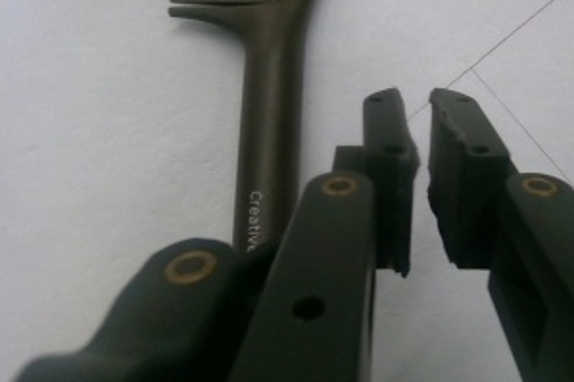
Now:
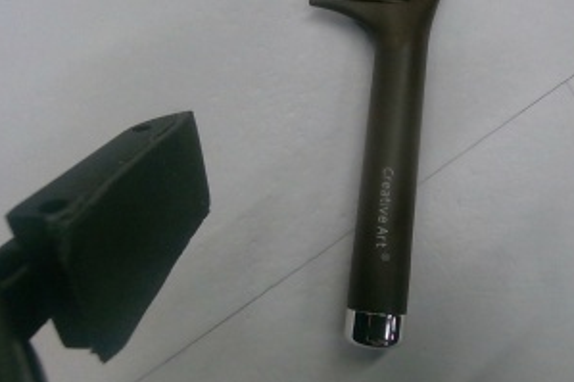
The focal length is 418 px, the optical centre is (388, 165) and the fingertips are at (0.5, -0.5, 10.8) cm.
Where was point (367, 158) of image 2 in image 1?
[239, 180]
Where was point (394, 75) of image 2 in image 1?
[264, 85]
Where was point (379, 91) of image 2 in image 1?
[250, 104]
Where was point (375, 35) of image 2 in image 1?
[244, 42]
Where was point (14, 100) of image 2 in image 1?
out of view
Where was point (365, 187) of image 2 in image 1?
[237, 215]
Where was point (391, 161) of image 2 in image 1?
[260, 183]
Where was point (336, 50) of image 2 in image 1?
[210, 63]
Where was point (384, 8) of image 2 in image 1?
[252, 11]
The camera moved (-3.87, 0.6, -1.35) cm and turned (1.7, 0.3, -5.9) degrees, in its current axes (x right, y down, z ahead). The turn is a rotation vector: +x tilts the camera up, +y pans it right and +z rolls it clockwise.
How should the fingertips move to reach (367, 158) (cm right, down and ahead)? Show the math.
Same point in image 1: (239, 180)
Lens distortion: small
Without the rotation = (239, 180) rotated by (-1.7, -0.3, 5.9) degrees = (235, 177)
Parallax in x = 235 - 367 = -132 px
Pixels from centre = 235 - 388 = -153 px
Depth = (focal length * move right - pixels from centre * move ahead) / parallax = (418 * (-3.87) - (-153) * (-1.35)) / (-132) = (-1617.66 - 206.55) / (-132) = -1824.21 / (-132) = 13.8 cm
Right of the camera = (x - centre x) * depth / focal length = (367 - 388) * 13.8 / 418 = -0.7 cm
Down from the camera = (y - centre y) * depth / focal length = (158 - 165) * 13.8 / 418 = -0.2 cm
From the fingertips = (right, down, depth) - fingertips = (-0.7, -0.2, 13.8) - (0.5, -0.5, 10.8) = (-1.2, 0.3, 3.0) cm
If I closed now, would that point be between the fingertips? no
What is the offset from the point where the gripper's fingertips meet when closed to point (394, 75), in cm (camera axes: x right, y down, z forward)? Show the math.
Same point in image 1: (264, 85)
Lens distortion: small
Without the rotation = (264, 85) rotated by (-1.7, -0.3, 5.9) degrees = (271, 85)
Parallax in x = 271 - 394 = -123 px
Pixels from centre = 271 - 388 = -117 px
Depth = (focal length * move right - pixels from centre * move ahead) / parallax = (418 * (-3.87) - (-117) * (-1.35)) / (-123) = (-1617.66 - 157.95) / (-123) = -1775.61 / (-123) = 14.4 cm
Right of the camera = (x - centre x) * depth / focal length = (394 - 388) * 14.4 / 418 = 0.2 cm
Down from the camera = (y - centre y) * depth / focal length = (75 - 165) * 14.4 / 418 = -3.1 cm
From the fingertips = (right, down, depth) - fingertips = (0.2, -3.1, 14.4) - (0.5, -0.5, 10.8) = (-0.3, -2.6, 3.6) cm
If I closed now, would that point be between the fingertips? no
